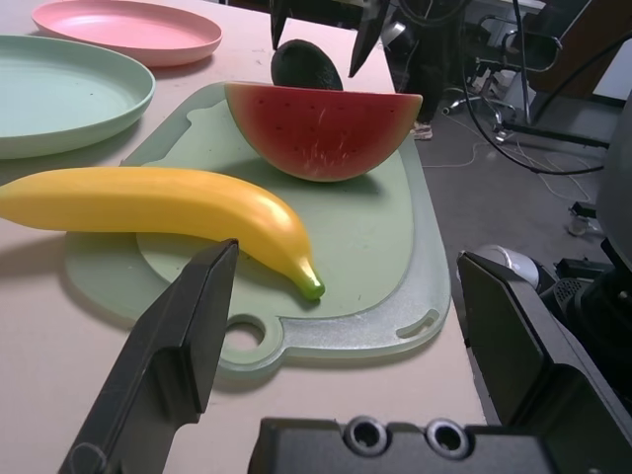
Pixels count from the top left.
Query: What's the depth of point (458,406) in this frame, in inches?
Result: 6.3 in
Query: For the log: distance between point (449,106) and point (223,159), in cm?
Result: 291.9 cm
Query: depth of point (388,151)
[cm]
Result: 26.1 cm
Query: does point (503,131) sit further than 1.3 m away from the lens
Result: yes
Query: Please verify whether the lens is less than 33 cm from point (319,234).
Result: yes
